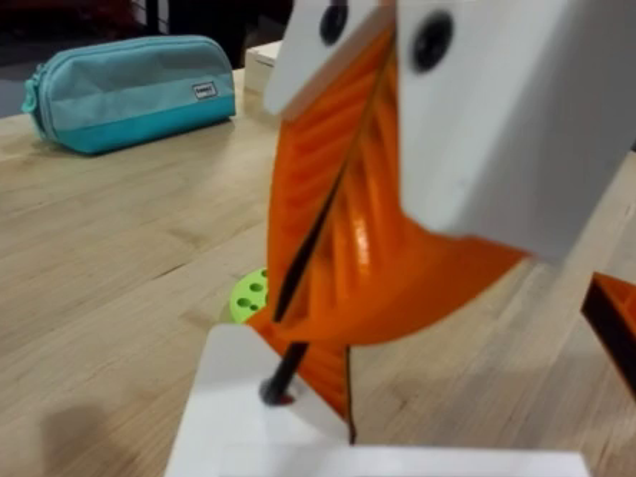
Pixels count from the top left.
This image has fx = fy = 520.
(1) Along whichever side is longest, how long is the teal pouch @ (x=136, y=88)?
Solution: 223 millimetres
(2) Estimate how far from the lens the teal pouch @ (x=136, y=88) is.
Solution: 535 millimetres
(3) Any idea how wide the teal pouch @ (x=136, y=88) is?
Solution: 100 millimetres
